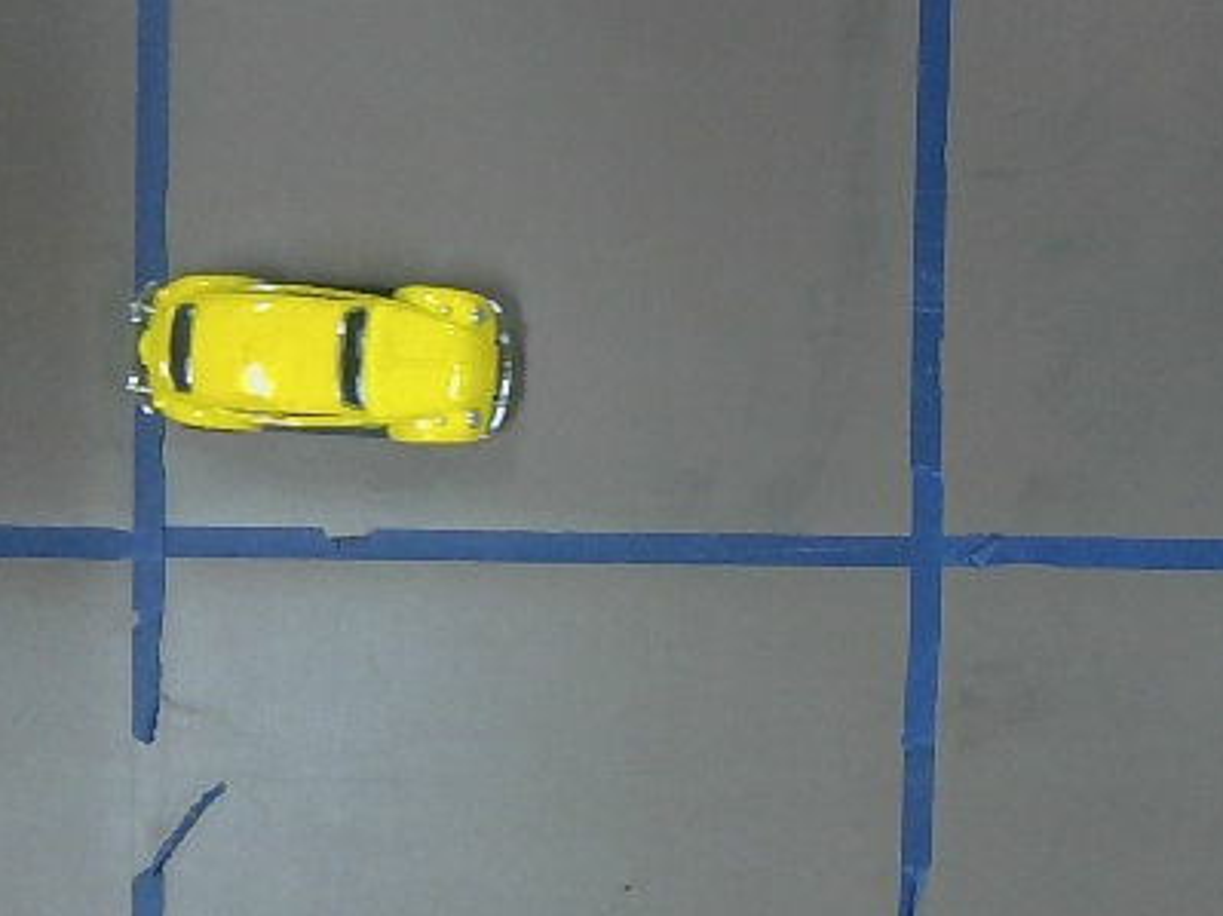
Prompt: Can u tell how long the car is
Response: 0.114 metres

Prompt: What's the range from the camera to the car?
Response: 0.424 metres

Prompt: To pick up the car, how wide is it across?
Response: 0.043 metres

